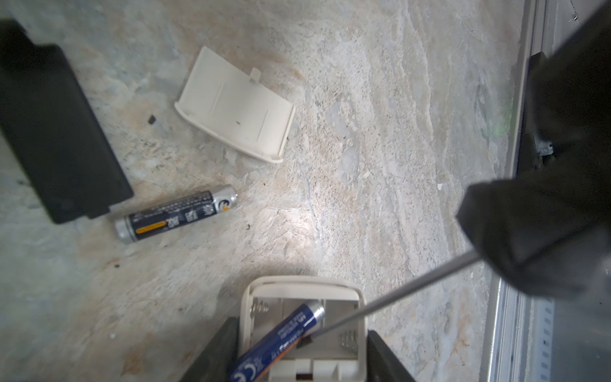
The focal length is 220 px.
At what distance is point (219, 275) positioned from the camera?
3.68 inches

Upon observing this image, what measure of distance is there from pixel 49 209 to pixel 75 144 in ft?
0.072

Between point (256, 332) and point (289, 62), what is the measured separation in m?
0.124

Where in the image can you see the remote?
[362, 302]

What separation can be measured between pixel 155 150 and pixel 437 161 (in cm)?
19.8

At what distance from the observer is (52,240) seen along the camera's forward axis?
0.069m

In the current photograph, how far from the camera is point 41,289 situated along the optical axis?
0.066 meters

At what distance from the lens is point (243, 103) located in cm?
10.6

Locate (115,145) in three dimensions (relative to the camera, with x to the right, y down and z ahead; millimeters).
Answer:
(-72, -16, 80)

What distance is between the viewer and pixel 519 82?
0.286 metres

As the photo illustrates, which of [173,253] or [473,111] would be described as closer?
[173,253]

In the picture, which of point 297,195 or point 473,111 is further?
point 473,111

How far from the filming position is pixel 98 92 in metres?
0.080

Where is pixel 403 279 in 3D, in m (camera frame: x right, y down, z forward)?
(0.068, 0.059, 0.153)

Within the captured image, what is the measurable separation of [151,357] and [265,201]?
74 millimetres

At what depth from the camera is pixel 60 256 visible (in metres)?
0.069

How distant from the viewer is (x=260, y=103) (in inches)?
4.34

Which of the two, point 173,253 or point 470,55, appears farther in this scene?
point 470,55
